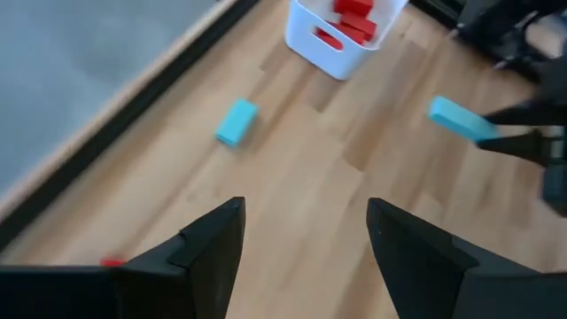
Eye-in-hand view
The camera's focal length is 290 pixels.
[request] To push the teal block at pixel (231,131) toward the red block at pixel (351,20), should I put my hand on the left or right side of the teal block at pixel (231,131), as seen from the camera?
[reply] left
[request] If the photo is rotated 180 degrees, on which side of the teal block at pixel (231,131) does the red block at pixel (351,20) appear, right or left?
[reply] left
